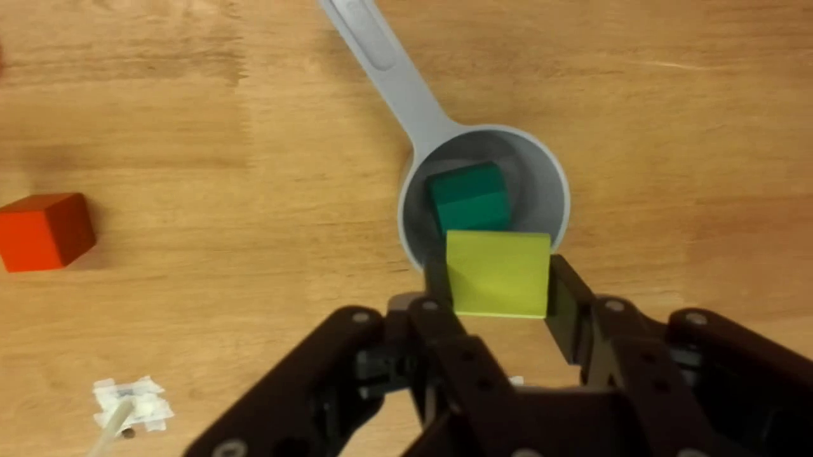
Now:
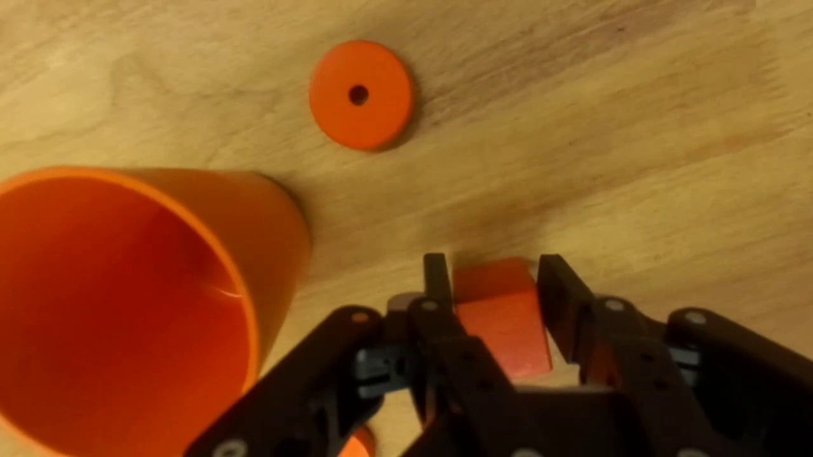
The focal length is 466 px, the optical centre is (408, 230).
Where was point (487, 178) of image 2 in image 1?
[48, 135]
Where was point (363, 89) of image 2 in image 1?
out of view
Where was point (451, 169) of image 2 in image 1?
[21, 120]
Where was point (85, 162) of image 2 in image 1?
out of view
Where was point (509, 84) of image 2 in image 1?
[70, 76]
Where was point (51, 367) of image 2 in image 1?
out of view
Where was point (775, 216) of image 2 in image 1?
[242, 216]
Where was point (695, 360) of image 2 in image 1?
on the gripper
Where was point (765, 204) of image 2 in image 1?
[236, 207]
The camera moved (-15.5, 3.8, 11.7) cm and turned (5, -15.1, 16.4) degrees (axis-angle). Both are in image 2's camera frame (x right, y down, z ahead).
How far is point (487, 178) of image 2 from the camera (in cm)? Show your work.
Same point in image 1: (48, 135)
Lens distortion: small
With the camera's turn undone = (48, 135) rotated by (-5, 15.1, -16.4) degrees = (210, 261)
Disparity in x = 210 − 487 = -277 px
Pixels from centre = 210 − 408 = -198 px
Depth = (focal length × move right − pixels from centre × move ahead) ÷ disparity = (466 × (-15.5) − (-198) × 11.7) ÷ (-277) = (-7223 − (-2316.6)) ÷ (-277) = -4906.4 ÷ (-277) = 17.7 cm
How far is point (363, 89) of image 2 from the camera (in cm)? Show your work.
Same point in image 1: out of view, so can't triangulate
Estimated depth ≈ 16.6 cm
